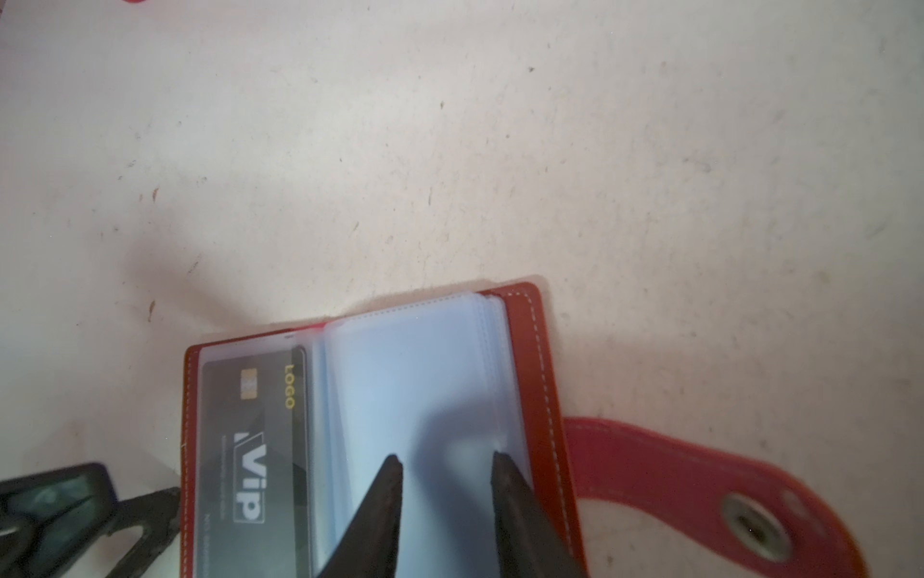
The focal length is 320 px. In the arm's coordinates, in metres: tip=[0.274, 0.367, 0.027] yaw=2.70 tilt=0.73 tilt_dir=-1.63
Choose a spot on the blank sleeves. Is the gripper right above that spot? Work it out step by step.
Blank sleeves: pixel (414, 380)
Spot straight below the gripper: (457, 463)
Error right in the image ≈ -0.016 m
Error up in the image ≈ 0.024 m
Image right, in the arm's axes = (cos(yaw), sin(yaw)) = (cos(2.70), sin(2.70)) = (-0.904, 0.427)
Image up, in the arm's axes = (-sin(yaw), cos(yaw)) = (-0.427, -0.904)
Move = error right × image right + error up × image up = -0.016 × (-0.904, 0.427) + 0.024 × (-0.427, -0.904) = (0.004, -0.029) m
Goal = tip + move = (0.274, 0.367) + (0.004, -0.029) = (0.278, 0.338) m
Distance to move = √(0.004² + (-0.029)²) = 0.029 m
Lined up (within 0.02 m)? 0.029 ≥ 0.02, so no
